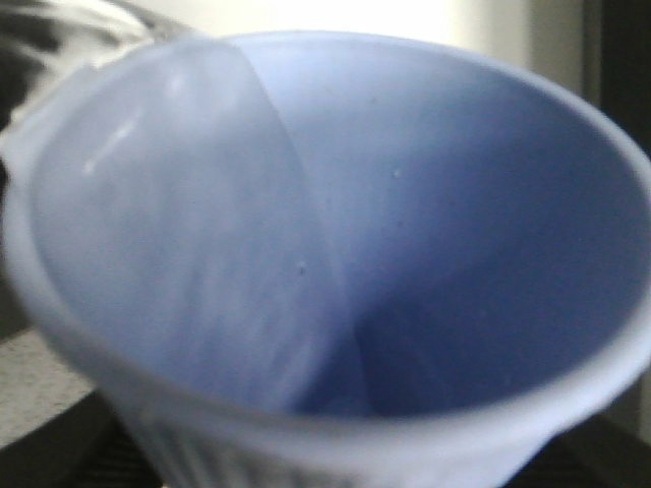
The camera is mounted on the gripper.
Operator: Camera-wise, the spot at (382, 258) or the spot at (431, 122), which is closer?
[A] the spot at (431, 122) [B] the spot at (382, 258)
Robot: A
Operator: Guess how far the spot at (378, 164) is from the lens.
[A] 10 centimetres [B] 18 centimetres
Robot: A
Operator: What's the distance to the spot at (352, 53) from the camera position?
[A] 9 centimetres [B] 17 centimetres
Robot: A
Operator: How far is the spot at (150, 194) from where the picture was taken?
[A] 9 centimetres [B] 17 centimetres [C] 4 centimetres
Robot: A
Operator: Depth estimate for the spot at (377, 110), please.
[A] 10 centimetres [B] 20 centimetres [C] 5 centimetres
Robot: A
Operator: How long would a straight line from the spot at (377, 110) to the spot at (378, 164) be? No need to be exact.
Robot: 1 centimetre
